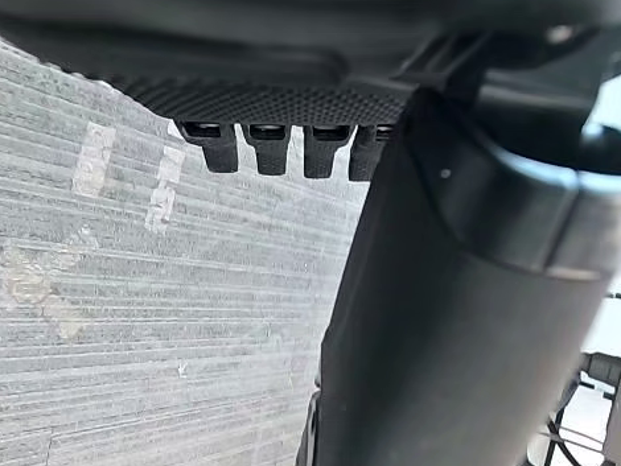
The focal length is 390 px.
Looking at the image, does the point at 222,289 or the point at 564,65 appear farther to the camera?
the point at 222,289

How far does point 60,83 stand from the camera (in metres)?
0.522

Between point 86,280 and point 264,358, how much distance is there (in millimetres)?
423

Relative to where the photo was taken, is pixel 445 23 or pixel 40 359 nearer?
pixel 445 23

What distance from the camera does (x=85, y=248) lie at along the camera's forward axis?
0.586 m

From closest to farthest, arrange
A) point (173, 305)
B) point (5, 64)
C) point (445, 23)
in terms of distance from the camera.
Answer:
point (445, 23) < point (5, 64) < point (173, 305)

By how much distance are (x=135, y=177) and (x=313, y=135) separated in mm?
588

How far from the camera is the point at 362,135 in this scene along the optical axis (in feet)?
0.345

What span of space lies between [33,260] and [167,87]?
1.974ft

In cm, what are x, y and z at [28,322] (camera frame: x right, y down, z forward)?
(-40.2, 12.9, 54.9)

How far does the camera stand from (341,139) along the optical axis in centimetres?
10.9

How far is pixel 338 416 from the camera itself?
0.061 m

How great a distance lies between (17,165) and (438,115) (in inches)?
24.30

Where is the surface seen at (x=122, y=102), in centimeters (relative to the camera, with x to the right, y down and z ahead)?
(-28.0, -19.3, 58.4)

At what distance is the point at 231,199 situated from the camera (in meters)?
0.751

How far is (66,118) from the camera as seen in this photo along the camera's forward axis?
0.538 metres

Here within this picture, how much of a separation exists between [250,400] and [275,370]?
0.085m

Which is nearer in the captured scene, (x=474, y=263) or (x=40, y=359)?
(x=474, y=263)

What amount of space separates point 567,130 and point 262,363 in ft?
2.903

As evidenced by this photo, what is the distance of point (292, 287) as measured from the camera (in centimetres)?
89.9

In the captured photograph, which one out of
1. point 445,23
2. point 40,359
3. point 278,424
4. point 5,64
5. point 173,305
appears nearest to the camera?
point 445,23

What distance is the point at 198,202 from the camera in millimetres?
704

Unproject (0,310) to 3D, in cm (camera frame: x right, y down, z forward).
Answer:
(-42.2, 10.7, 52.3)
